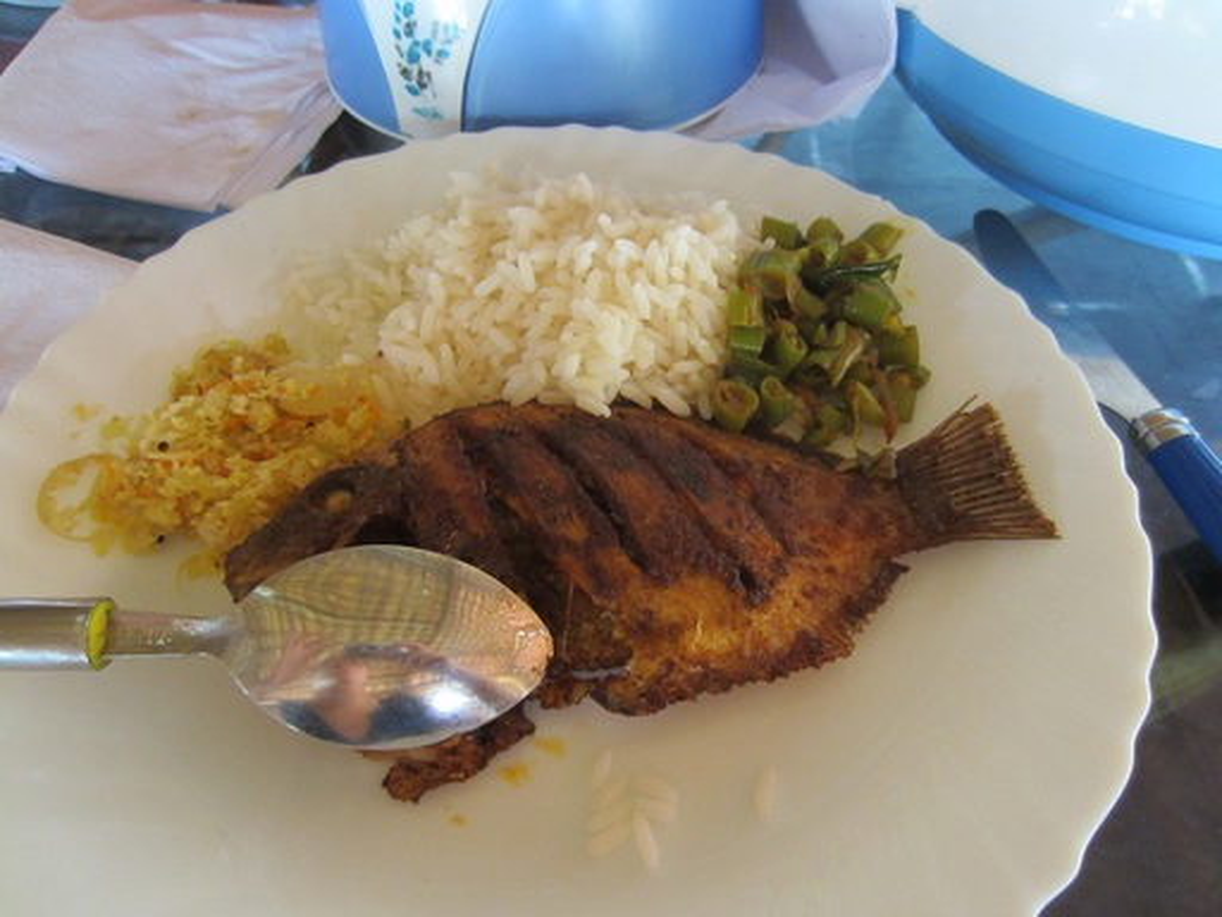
[request] Please determine how far apart the spot at (550, 395) and the white steamed rice at (531, 297) are. Report lengths in millimetres.
[reply] 27 millimetres
[request] Checking: how far is the chopped green bean stir fry from my camera right now, in millimetres?
[reply] 315 millimetres
[request] How far is the white steamed rice at (531, 297) from me, looking through this camera, in millimetres?
[reply] 321 millimetres
[request] Report the depth value at the spot at (423, 679). Report lengths in millimetres.
[reply] 248 millimetres
[request] what depth is the fish tail fin at
Report lengths in millimetres.
[reply] 282 millimetres
[request] How far off is the spot at (991, 318) from whoever took this picture, in millimetres?
[reply] 313 millimetres
[request] How much distance separates the camera from the spot at (550, 395), in millimetres?
[reply] 310 millimetres
